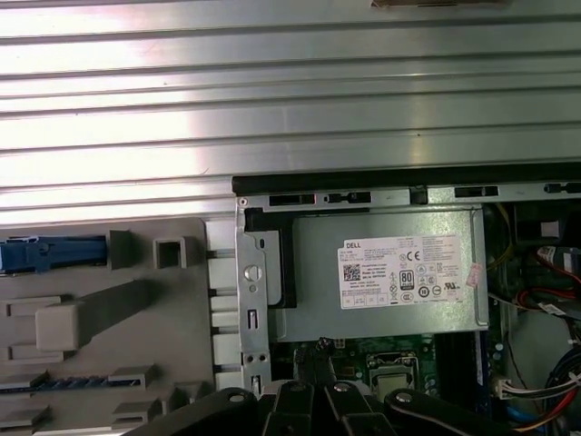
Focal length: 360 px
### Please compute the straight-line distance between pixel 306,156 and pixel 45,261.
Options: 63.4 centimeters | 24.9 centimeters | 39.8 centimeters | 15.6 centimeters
24.9 centimeters

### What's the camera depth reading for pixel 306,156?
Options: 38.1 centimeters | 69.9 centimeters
38.1 centimeters

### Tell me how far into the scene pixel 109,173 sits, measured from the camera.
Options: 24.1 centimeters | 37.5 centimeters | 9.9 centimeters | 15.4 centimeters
37.5 centimeters

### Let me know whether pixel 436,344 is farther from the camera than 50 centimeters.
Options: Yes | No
No

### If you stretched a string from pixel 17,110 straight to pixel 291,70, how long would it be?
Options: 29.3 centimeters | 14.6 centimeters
29.3 centimeters

